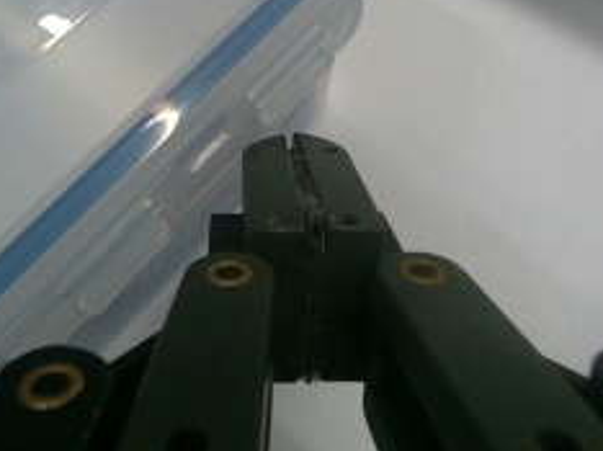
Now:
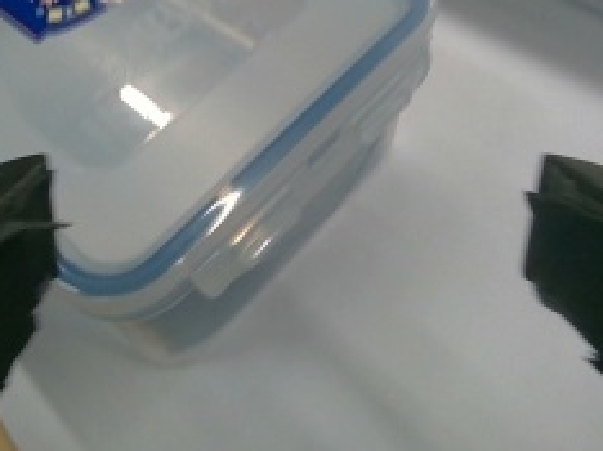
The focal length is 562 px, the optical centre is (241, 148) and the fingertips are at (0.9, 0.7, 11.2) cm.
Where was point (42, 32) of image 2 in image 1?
out of view
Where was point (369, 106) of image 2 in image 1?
[274, 73]
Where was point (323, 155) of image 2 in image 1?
[204, 147]
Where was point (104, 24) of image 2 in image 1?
out of view
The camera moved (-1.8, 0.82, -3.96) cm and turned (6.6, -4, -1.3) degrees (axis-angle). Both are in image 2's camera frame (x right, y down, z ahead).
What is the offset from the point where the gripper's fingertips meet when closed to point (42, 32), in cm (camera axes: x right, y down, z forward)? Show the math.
Same point in image 1: out of view, so can't triangulate
Depth ≈ 16.0 cm
Right of the camera = (x - centre x) × depth / focal length = (42 - 241) × 16.0 / 562 = -5.7 cm
Down from the camera = (y - centre y) × depth / focal length = (32 - 148) × 16.0 / 562 = -3.3 cm
Offset = (right, down, depth) - fingertips = (-5.7, -3.3, 16.0) - (0.9, 0.7, 11.2) = (-6.6, -4.0, 4.8) cm
Between the fingers? no
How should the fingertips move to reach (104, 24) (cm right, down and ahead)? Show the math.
Same point in image 1: out of view, so can't triangulate
Depth ≈ 15.9 cm
Right of the camera = (x - centre x) × depth / focal length = (104 - 241) × 15.9 / 562 = -3.9 cm
Down from the camera = (y - centre y) × depth / focal length = (24 - 148) × 15.9 / 562 = -3.5 cm
Offset = (right, down, depth) - fingertips = (-3.9, -3.5, 15.9) - (0.9, 0.7, 11.2) = (-4.8, -4.2, 4.7) cm
Between the fingers? no
